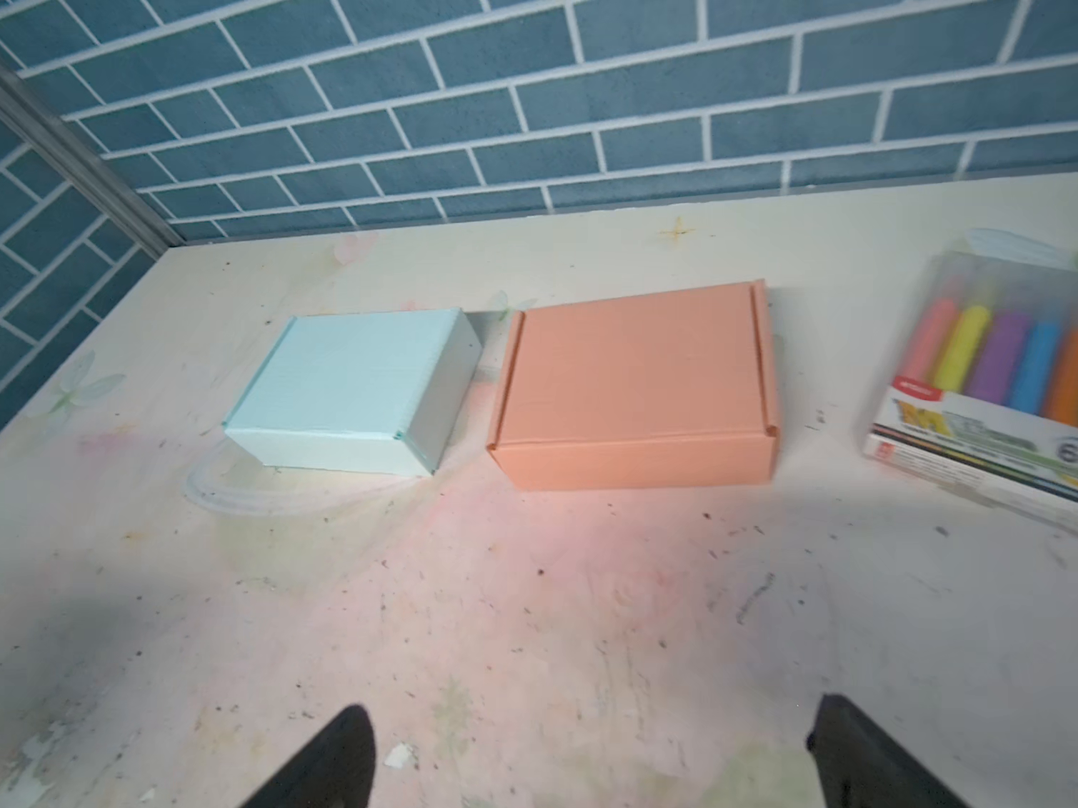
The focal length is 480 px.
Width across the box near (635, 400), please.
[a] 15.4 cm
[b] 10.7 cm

[a] 15.4 cm

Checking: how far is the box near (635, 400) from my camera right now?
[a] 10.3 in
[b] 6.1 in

[a] 10.3 in

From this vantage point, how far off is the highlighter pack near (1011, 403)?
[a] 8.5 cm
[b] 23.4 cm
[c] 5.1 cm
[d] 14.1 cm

[b] 23.4 cm

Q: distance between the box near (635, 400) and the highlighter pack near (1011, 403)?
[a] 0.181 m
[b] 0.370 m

[a] 0.181 m

